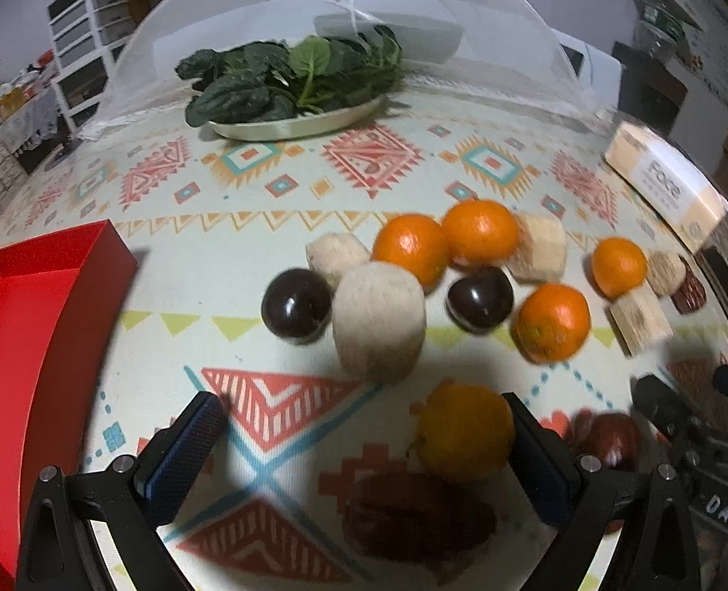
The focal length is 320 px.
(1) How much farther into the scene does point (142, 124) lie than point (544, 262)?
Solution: About 15.3 centimeters
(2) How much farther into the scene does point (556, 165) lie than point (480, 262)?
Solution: About 9.2 centimeters
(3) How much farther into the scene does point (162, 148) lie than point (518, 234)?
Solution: About 10.3 centimeters
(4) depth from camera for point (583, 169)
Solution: About 22.7 centimeters
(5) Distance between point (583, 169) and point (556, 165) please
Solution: About 3.8 centimeters
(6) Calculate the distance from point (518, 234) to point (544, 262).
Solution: About 1.8 centimeters
